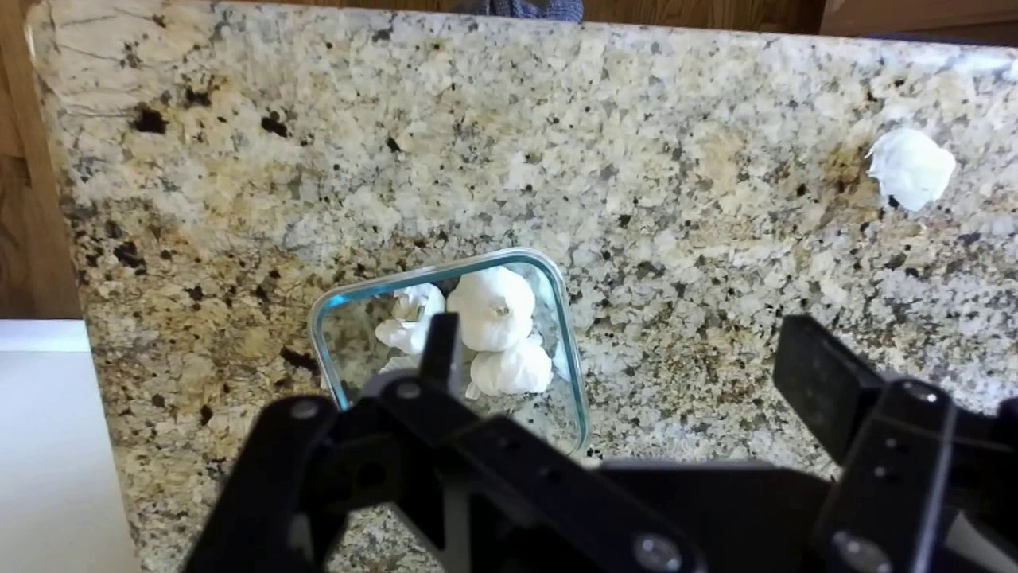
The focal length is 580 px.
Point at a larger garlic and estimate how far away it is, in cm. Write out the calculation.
Pixel: (510, 371)
Edges: (505, 350), (509, 393)
Apparent span = √((509 − 505)² + (393 − 350)²) = 43 px
Real span ≈ 3.1 cm
Distance = focal length × real span ÷ apparent span = 580 × 3.1 ÷ 43 = 41.8 cm
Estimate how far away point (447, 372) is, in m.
0.127
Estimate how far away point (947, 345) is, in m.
0.466
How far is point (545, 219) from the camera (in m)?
0.414
